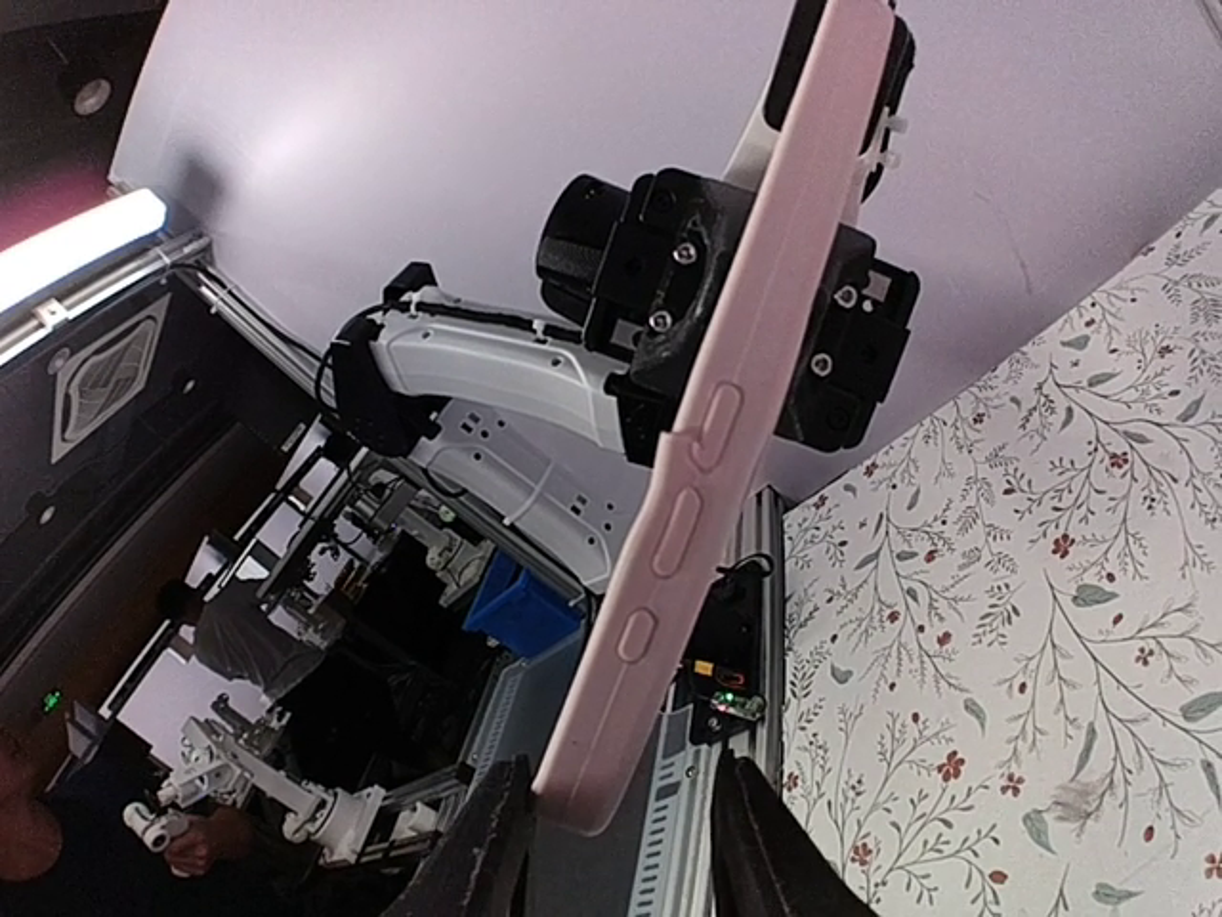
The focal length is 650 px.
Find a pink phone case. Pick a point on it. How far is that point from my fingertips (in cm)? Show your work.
Where the fingertips would meet: at (623, 789), depth ≈ 9.3 cm
Pink phone case: at (707, 463), depth ≈ 8.1 cm
Ahead = object depth - fingertip depth = 8.1 - 9.3 = -1.2 cm
Right of the fingertips ≈ 1.0 cm
Down from the fingertips ≈ -5.1 cm
Distance = √(ahead² + right² + down²) = √((-1.2)² + 1.0² + (-5.1)²) = 5.3 cm
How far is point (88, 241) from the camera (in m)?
0.506
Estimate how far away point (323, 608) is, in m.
3.136
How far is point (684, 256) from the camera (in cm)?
18.1
